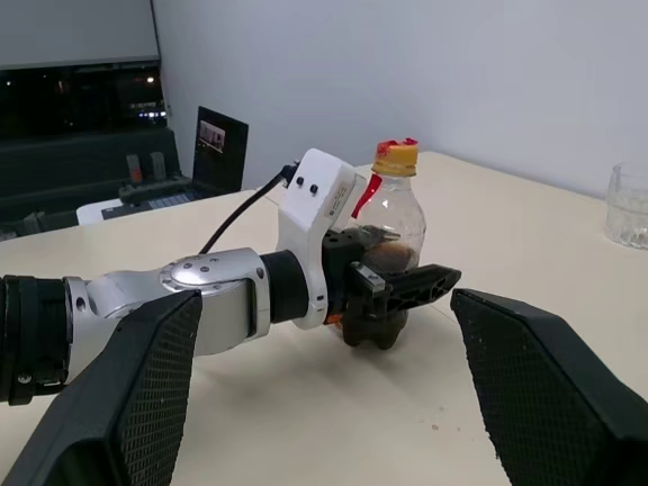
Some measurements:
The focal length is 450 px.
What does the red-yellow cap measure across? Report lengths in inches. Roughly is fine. 1 in
